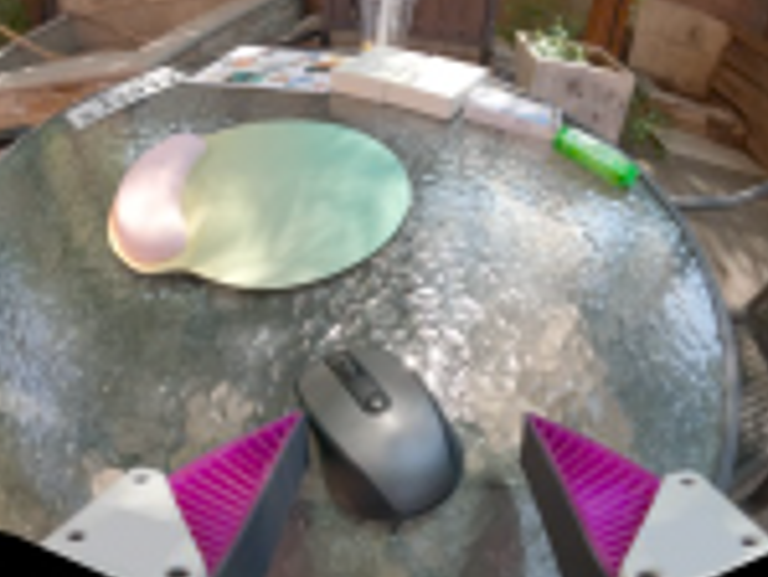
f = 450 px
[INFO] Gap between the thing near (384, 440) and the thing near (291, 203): 7.6 centimeters
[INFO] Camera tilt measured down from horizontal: 47°
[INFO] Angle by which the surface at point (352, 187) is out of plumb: 88°
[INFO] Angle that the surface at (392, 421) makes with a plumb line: 84°
